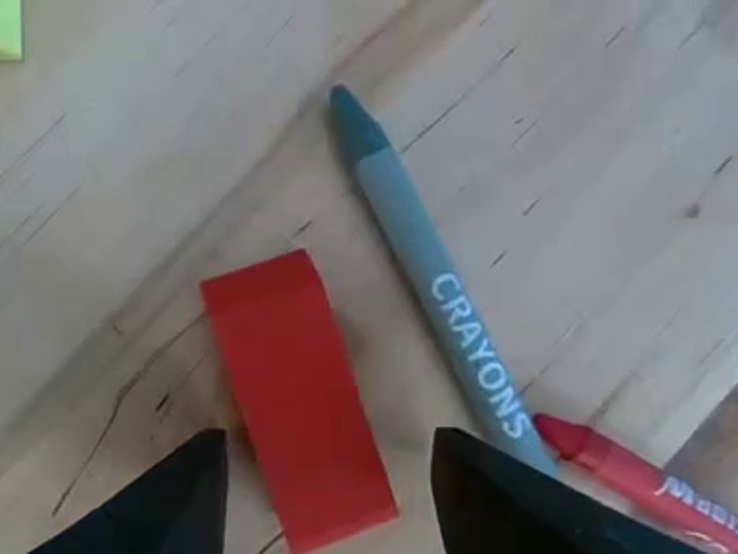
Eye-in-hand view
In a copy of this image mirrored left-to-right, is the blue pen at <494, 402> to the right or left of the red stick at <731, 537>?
right
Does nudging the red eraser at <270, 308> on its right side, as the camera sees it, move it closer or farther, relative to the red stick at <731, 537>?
farther
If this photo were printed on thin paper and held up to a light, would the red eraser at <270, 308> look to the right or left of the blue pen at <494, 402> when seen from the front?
left
